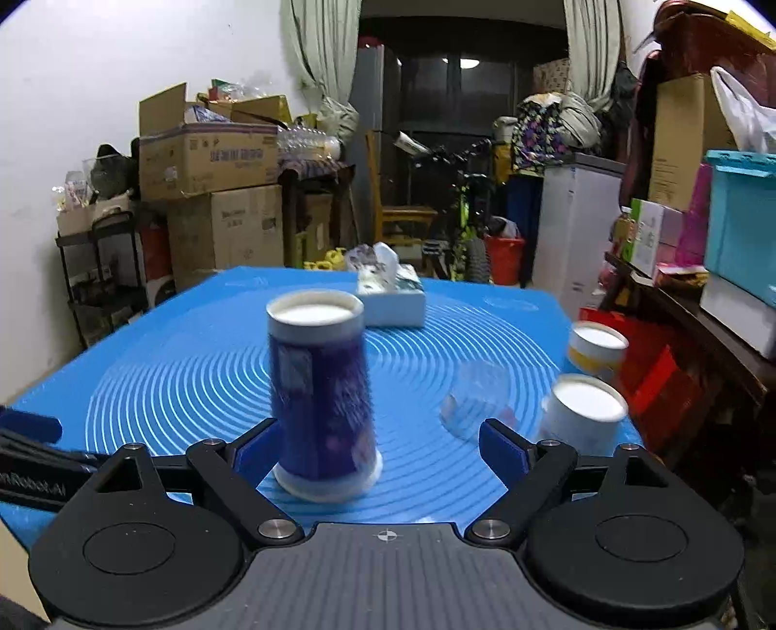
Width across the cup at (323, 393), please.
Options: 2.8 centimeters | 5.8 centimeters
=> 5.8 centimeters
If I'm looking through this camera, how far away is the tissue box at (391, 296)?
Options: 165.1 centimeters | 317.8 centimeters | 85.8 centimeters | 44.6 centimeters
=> 44.6 centimeters
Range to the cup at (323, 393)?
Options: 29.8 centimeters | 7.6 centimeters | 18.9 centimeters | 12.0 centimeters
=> 18.9 centimeters
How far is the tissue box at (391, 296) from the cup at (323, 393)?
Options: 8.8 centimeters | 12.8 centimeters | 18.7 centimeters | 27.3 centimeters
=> 27.3 centimeters
